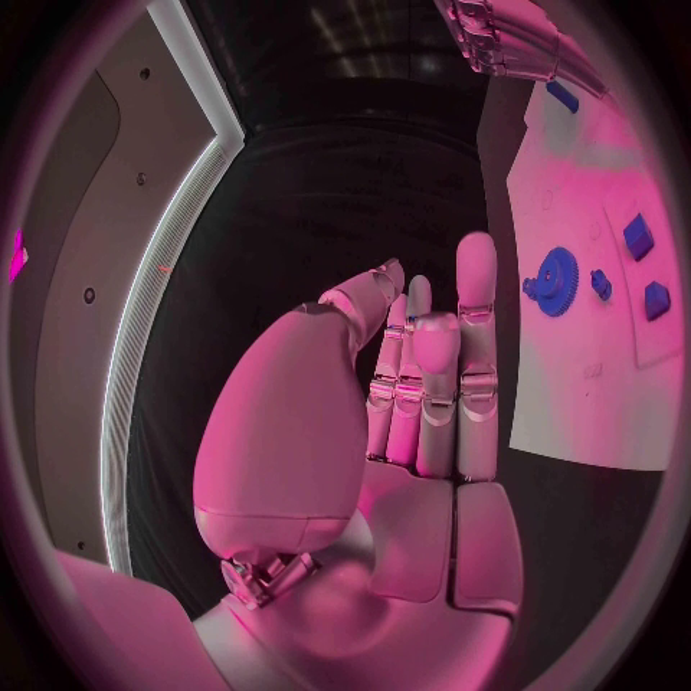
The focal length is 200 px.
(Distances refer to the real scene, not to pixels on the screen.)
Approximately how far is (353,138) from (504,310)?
1.063 m

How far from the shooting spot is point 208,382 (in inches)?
30.66

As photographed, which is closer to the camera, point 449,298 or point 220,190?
point 449,298

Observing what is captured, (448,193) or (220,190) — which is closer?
(448,193)

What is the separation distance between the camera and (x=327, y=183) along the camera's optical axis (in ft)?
2.677

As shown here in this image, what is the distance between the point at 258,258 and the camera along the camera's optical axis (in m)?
0.833

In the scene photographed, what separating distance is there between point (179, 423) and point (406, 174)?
1.492 metres

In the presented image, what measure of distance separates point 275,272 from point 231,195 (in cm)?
76.4

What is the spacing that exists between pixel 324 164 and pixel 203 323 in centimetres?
91.1

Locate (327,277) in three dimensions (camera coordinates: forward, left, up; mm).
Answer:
(726, 76, 212)

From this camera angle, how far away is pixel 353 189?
30.42 inches

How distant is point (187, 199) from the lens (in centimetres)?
99.5

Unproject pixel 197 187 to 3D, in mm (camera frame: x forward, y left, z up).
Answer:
(1023, 1124, 956)

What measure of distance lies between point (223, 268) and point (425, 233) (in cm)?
97.7

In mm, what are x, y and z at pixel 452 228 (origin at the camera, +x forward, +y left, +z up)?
(634, -405, 364)

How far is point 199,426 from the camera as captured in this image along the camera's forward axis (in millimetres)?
744

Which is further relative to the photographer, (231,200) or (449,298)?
(231,200)

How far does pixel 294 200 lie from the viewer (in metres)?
0.847

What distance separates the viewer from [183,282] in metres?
0.970

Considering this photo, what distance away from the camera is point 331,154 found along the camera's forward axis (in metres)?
0.850

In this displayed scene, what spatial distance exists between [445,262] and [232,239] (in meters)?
1.057
